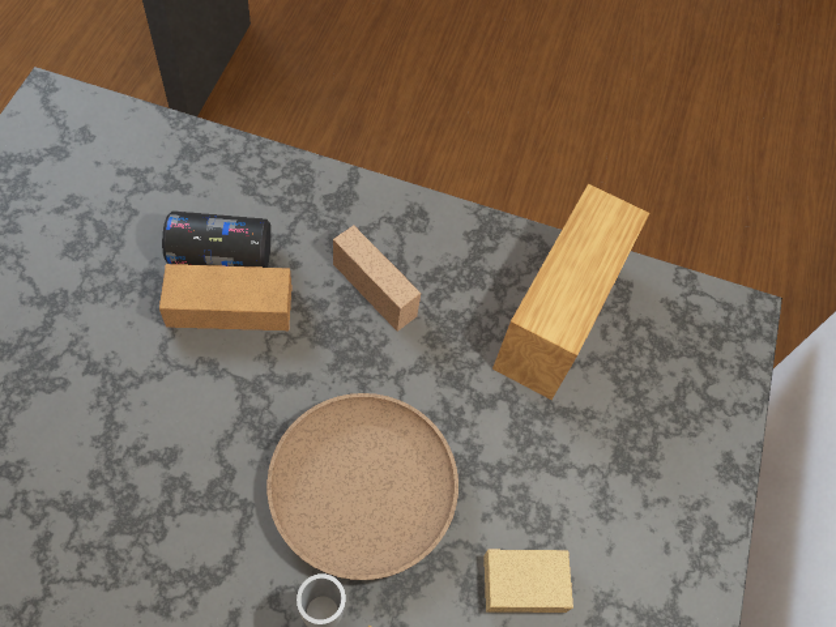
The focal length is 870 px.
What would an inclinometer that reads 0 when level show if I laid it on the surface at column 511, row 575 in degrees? 0 degrees
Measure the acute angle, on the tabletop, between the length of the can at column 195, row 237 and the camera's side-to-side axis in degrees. 3 degrees
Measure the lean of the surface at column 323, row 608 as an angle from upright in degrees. 90 degrees
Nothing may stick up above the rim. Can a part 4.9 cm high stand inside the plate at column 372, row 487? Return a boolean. false
